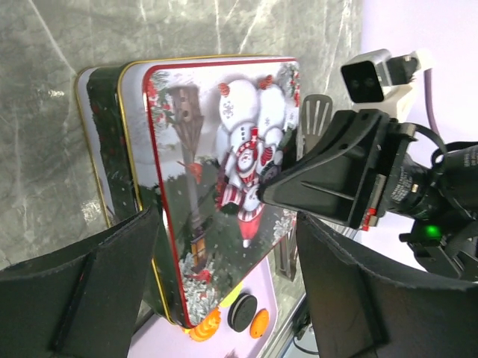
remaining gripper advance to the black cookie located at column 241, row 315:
1.8 cm.
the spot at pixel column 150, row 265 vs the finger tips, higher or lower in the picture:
Lower.
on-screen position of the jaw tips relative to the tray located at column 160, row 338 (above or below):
Above.
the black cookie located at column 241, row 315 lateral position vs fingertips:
1.0 cm right.
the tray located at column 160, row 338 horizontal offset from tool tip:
6.5 cm left.
